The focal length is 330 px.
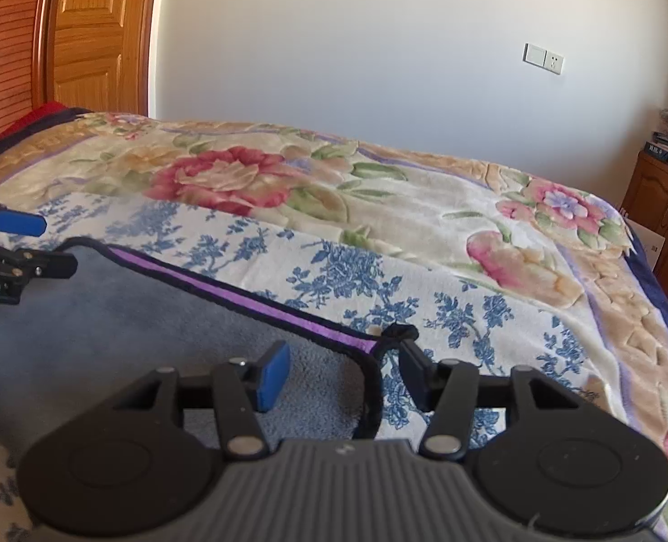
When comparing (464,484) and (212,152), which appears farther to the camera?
(212,152)

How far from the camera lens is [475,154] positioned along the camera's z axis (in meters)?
1.264

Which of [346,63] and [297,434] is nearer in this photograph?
[297,434]

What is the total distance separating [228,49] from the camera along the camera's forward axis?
1.300 m

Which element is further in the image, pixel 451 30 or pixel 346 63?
pixel 346 63

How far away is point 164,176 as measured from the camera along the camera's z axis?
19.18 inches

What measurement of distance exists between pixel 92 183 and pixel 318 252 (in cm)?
41.2

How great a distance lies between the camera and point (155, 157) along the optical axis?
562mm

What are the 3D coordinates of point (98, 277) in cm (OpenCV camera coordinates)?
(-18.8, 0.6, 21.9)

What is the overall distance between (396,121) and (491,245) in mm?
1088

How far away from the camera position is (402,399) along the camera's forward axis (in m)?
0.184

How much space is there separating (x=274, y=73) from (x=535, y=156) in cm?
120.7

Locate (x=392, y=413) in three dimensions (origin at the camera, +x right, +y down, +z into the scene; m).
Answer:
(0.032, 0.081, 0.175)

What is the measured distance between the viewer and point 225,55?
1.321 meters

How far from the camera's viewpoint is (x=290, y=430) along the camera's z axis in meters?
0.150

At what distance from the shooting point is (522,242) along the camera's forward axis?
16.67 inches

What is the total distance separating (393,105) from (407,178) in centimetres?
88.9
